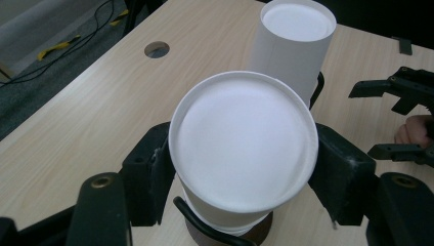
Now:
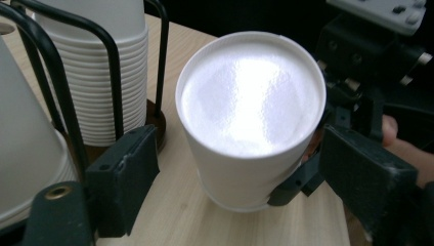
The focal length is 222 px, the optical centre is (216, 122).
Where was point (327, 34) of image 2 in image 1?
moved
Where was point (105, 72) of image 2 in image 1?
hidden
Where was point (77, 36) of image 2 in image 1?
hidden
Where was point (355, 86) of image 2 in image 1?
out of view
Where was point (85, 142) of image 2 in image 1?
hidden
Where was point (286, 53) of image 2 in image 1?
moved
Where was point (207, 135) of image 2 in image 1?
moved
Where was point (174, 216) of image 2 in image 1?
[315, 217]
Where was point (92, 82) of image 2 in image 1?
hidden
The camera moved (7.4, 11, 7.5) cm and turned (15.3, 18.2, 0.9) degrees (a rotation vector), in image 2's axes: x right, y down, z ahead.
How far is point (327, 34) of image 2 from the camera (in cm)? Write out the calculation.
Match in image 1: it moved, so can't triangulate
Depth ≈ 16.6 cm
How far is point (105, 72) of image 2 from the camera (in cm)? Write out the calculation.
Match in image 1: hidden, so can't triangulate
Depth ≈ 15.6 cm
